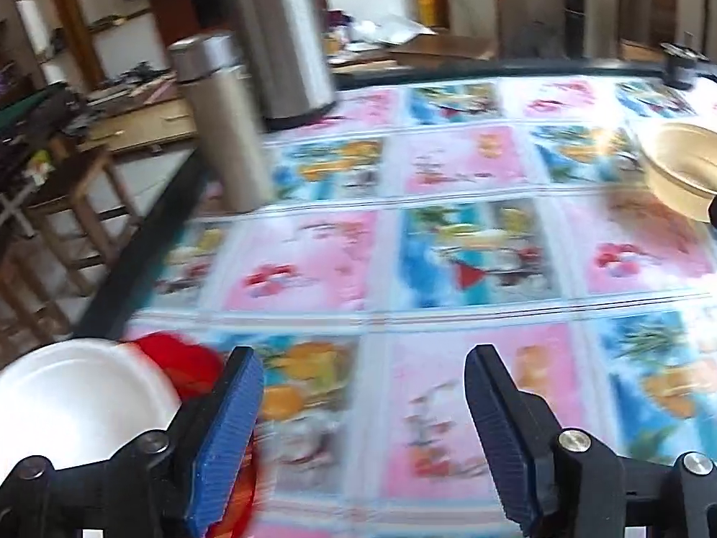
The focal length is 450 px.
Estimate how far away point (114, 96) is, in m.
2.417
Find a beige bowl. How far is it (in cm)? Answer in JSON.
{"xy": [700, 171], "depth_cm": 38.3}
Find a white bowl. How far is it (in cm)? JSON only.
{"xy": [59, 414], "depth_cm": 22.6}
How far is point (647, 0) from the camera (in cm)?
128.5
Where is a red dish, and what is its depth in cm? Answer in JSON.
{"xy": [183, 364], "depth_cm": 27.9}
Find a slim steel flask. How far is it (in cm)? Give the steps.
Pixel: (227, 118)
Edges: (195, 132), (257, 113)
Span in pixels = sqrt((257 - 195)^2 + (132 - 113)^2) = 65 px
Actual span: about 6.4 cm
Distance = focal length * actual span / span in pixels = 450 * 6.4 / 65 = 44.3 cm
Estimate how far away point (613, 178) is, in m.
0.404
